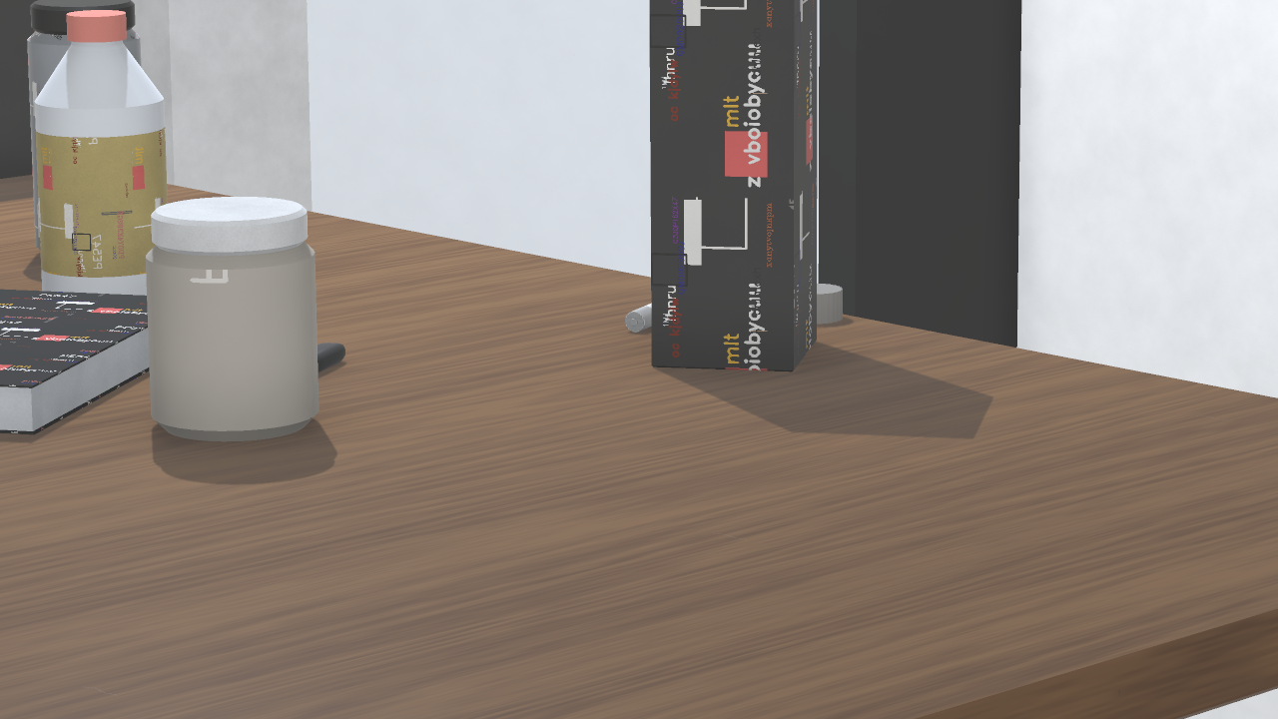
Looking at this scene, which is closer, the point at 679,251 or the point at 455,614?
the point at 455,614

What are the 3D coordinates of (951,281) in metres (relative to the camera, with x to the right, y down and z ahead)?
(0.274, -0.069, 3.355)

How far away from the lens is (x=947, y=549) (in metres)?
1.453

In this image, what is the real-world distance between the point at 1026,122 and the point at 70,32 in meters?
1.581

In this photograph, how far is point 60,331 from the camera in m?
1.766

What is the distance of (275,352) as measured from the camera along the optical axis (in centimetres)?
163.1

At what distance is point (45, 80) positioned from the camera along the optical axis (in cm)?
203.8

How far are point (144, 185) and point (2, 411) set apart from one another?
299mm

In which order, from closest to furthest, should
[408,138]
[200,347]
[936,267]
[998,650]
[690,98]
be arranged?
[998,650] < [200,347] < [690,98] < [936,267] < [408,138]

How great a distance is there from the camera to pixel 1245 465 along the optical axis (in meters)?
1.582

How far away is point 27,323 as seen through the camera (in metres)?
1.785

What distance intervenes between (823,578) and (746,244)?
14.69 inches

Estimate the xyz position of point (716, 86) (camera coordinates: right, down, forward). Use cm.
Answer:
(3.5, -12.5, 174.8)

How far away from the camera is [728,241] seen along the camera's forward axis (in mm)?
1762

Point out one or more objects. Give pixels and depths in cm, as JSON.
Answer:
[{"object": "bottle", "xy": [98, 162], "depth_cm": 192.1}]

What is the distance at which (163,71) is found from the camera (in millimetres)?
4056

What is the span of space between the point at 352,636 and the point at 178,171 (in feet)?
9.102

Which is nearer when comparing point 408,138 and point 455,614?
point 455,614
